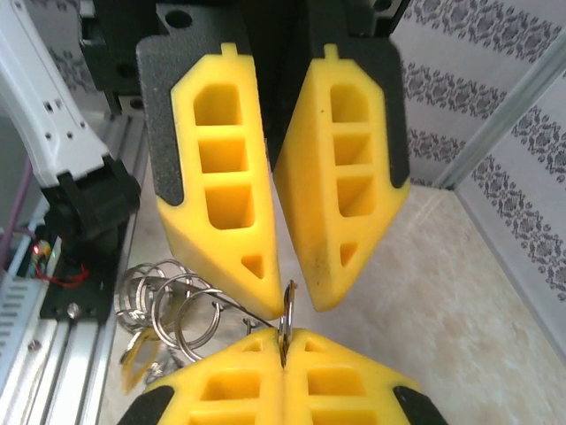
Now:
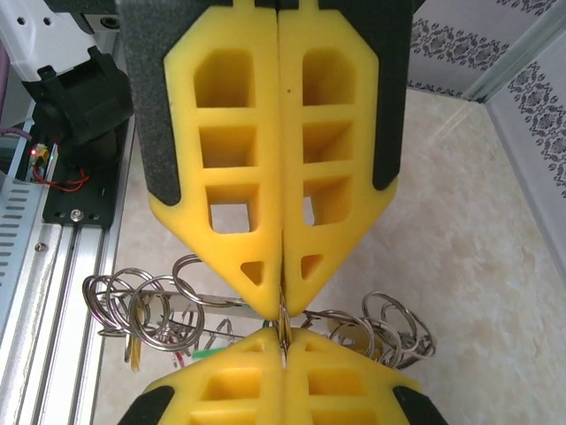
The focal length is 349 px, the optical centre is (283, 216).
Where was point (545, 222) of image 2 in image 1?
[529, 298]
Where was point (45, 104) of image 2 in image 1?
[59, 205]
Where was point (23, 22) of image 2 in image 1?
[49, 136]
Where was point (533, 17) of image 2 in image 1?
[481, 120]
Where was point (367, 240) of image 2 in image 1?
[362, 324]
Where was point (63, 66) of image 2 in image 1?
[79, 172]
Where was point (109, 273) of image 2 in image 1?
[103, 370]
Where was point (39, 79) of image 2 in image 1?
[57, 183]
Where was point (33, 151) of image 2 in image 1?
[35, 249]
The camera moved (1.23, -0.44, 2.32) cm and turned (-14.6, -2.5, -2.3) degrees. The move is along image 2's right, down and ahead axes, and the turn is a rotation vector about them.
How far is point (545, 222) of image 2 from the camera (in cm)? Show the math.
In image 1: (529, 298)
Lens distortion: small
Corrected for the turn = (529, 298) rotated by (14.6, 2.5, 2.3) degrees = (543, 219)
Disparity in y = 219 - 222 = -3 px, too small to triangulate
Estimated depth: about 65.4 cm
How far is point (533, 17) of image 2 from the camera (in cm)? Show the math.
In image 1: (481, 120)
Lens distortion: small
Corrected for the turn = (481, 120) rotated by (14.6, 2.5, 2.3) degrees = (532, 20)
Disparity in y = 20 - 17 = 3 px, too small to triangulate
Estimated depth: about 66.8 cm
